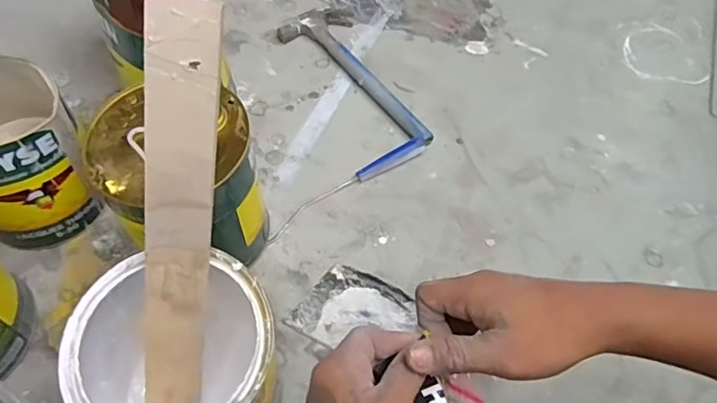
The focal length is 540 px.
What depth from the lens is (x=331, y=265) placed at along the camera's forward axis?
703 millimetres

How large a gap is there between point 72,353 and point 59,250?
30.9cm

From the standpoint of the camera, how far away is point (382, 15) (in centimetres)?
96.1

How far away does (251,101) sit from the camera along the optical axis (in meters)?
0.831

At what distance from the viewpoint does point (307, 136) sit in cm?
81.5

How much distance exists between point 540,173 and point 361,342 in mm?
530

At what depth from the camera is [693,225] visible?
2.508 feet

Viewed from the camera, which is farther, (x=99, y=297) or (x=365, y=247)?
(x=365, y=247)

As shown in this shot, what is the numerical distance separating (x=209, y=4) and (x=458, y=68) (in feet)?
2.016

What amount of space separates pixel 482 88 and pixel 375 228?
1.053ft

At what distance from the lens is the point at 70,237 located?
69.1 centimetres

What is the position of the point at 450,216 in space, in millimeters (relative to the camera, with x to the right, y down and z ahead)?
(126, 18, 746)

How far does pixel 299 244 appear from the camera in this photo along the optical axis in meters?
0.714

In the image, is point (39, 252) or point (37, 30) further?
point (37, 30)

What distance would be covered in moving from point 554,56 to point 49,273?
2.755 ft

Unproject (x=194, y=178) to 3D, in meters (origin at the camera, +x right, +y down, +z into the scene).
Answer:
(-0.127, -0.019, 0.413)

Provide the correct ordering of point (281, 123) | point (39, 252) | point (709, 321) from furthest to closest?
point (281, 123)
point (39, 252)
point (709, 321)

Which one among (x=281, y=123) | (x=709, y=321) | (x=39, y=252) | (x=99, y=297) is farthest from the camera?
(x=281, y=123)

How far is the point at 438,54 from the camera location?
3.000ft

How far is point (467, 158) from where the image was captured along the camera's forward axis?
2.633 ft

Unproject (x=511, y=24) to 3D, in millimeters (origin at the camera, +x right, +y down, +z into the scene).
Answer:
(281, -327, 971)

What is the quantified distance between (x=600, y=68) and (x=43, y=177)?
851mm
